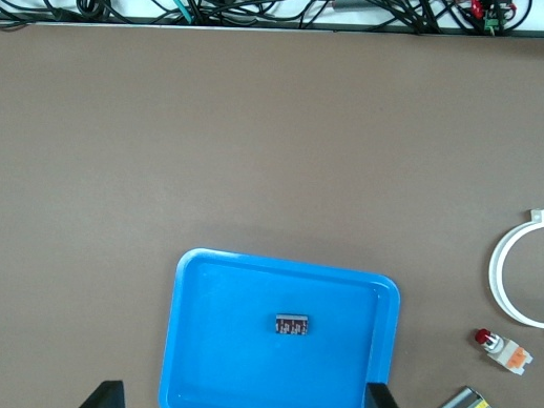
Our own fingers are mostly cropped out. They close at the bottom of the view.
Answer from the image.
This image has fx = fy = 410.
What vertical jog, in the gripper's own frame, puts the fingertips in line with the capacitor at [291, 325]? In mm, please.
down: 86 mm

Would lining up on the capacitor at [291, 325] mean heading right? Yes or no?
yes

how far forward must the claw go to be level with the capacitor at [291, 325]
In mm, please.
approx. 437 mm

